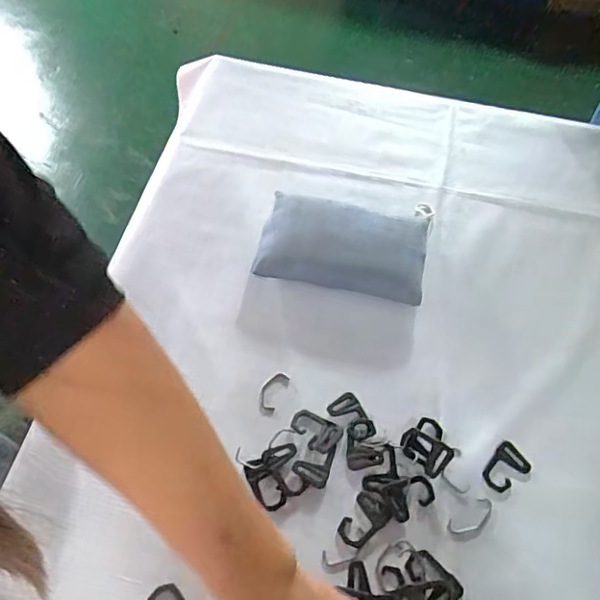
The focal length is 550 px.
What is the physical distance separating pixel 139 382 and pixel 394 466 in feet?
0.88

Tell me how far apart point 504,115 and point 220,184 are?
1.283ft

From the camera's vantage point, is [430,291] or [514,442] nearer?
[514,442]

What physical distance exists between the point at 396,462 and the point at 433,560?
0.08m

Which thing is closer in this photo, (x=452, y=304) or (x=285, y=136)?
(x=452, y=304)

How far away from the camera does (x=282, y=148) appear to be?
2.142 ft

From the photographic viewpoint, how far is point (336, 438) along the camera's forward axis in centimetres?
46.8

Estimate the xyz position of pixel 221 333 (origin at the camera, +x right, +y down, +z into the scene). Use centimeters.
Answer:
(-7.3, 3.1, 50.9)

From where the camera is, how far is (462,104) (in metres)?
0.73

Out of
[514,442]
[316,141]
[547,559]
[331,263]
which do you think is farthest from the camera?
[316,141]

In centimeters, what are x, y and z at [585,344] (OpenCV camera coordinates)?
(27.8, 4.4, 53.7)

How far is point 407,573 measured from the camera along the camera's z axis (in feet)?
1.36

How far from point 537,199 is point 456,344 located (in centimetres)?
23.0

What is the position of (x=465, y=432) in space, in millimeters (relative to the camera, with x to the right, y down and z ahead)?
(144, 115, 478)

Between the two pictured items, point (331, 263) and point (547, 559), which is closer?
point (547, 559)

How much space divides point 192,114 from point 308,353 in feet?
1.18

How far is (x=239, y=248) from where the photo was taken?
0.57 m

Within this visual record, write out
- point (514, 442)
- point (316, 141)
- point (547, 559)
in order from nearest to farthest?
point (547, 559) → point (514, 442) → point (316, 141)

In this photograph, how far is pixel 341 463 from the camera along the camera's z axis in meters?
0.46

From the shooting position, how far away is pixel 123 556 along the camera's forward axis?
40.7 centimetres

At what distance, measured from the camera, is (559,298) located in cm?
56.4

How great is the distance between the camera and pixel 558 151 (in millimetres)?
685

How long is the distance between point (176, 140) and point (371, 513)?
47.6 cm
